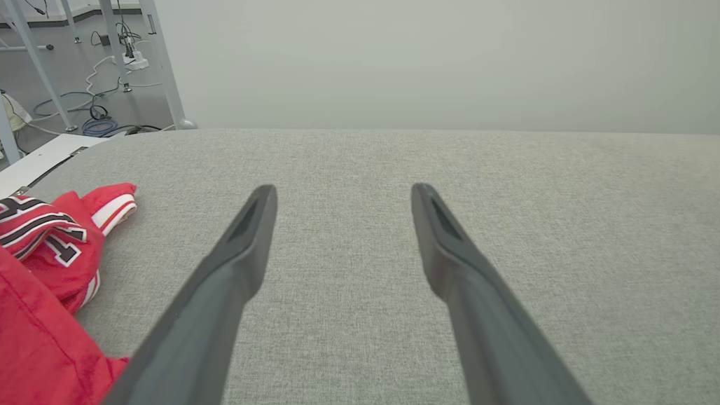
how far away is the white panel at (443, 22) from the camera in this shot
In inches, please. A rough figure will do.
~22 in
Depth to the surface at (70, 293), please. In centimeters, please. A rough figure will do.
~21 cm
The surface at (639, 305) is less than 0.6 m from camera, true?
Yes
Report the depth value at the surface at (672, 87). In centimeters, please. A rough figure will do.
~66 cm
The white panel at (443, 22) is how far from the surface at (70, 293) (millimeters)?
~614 mm
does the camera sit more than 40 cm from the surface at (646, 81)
Yes
